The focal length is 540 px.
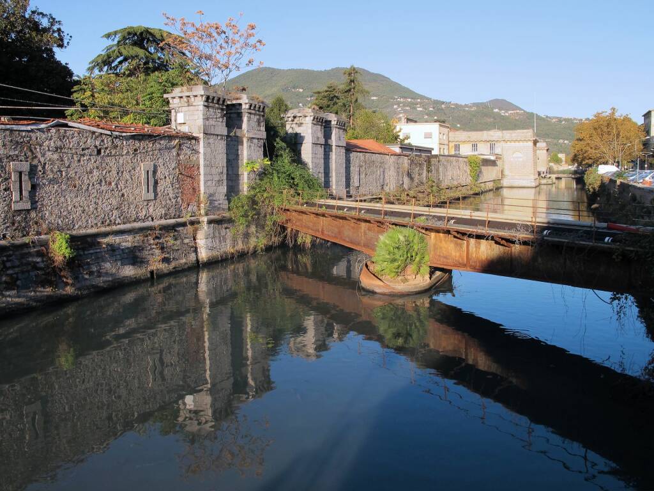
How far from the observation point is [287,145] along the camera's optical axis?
1106 inches

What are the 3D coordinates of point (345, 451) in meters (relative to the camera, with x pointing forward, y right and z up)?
(8.27, 0.29, -3.12)

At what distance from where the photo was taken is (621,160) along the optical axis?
59906 mm

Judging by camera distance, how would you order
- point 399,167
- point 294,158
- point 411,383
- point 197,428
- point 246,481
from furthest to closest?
1. point 399,167
2. point 294,158
3. point 411,383
4. point 197,428
5. point 246,481

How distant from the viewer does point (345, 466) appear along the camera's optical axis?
7.89 metres

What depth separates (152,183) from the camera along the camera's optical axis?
64.9 ft

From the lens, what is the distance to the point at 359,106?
67.9 meters

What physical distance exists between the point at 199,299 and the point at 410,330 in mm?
6700

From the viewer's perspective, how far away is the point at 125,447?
851cm

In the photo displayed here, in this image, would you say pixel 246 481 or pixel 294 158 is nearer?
pixel 246 481

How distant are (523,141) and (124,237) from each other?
69.8 m

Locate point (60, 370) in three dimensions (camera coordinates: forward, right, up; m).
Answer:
(11.35, -5.55, -2.60)

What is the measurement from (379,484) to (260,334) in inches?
275

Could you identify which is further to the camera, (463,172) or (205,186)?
(463,172)

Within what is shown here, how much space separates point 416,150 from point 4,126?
42.5m

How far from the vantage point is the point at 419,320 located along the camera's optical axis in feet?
48.6

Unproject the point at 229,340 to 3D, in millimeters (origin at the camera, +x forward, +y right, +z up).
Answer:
(13492, -2415, -2351)

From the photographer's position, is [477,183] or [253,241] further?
[477,183]

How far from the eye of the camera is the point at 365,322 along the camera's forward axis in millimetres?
14805

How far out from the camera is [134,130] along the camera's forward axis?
62.8 ft

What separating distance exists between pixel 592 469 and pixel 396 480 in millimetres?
2902

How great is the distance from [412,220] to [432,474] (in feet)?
32.1

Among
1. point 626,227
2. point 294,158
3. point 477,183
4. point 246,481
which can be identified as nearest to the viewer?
point 246,481
